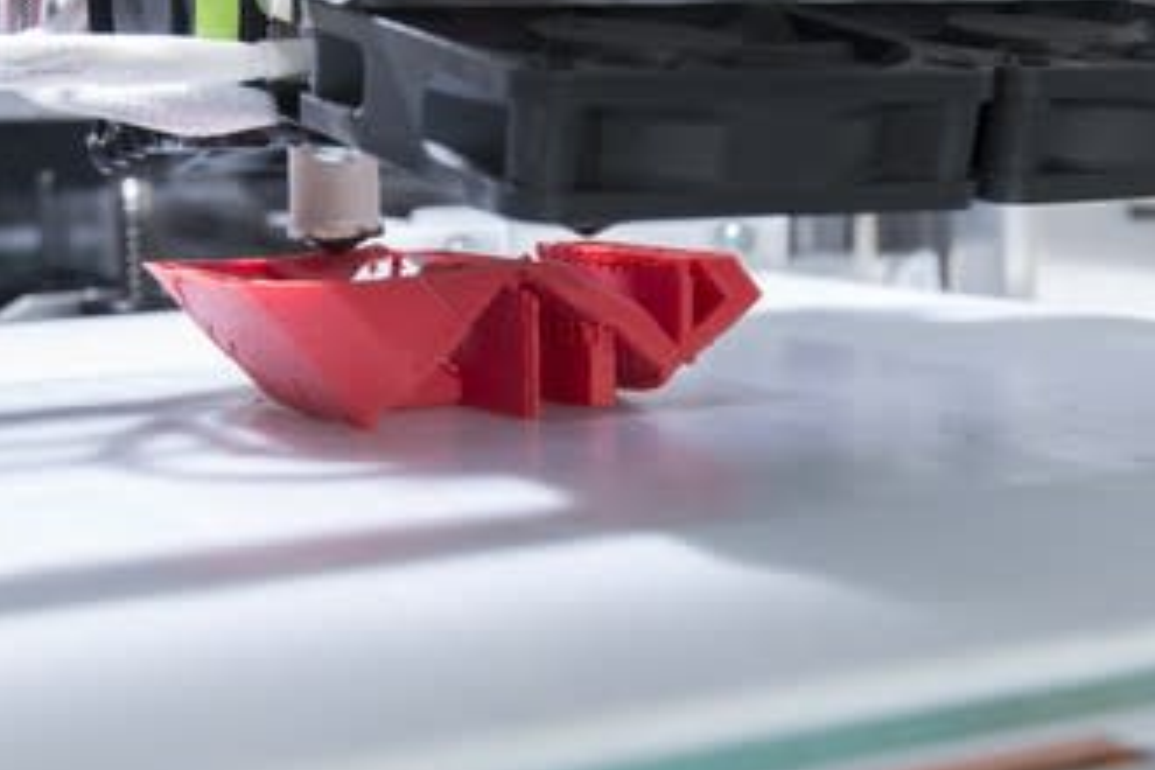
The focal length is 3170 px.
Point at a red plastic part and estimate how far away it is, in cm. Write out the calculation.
Position in the image: (463, 327)
Opposite edges: (204, 327), (757, 299)
Size in the image = √((757 - 204)² + (327 - 299)²) = 554 px
Actual size ≈ 7.6 cm
Depth = focal length × actual size / size in the image = 3170 × 7.6 / 554 = 43.5 cm
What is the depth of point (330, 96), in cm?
39.5
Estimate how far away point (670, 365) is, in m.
0.447
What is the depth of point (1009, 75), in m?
0.371
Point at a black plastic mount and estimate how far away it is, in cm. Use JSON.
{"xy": [834, 110], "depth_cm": 36.2}
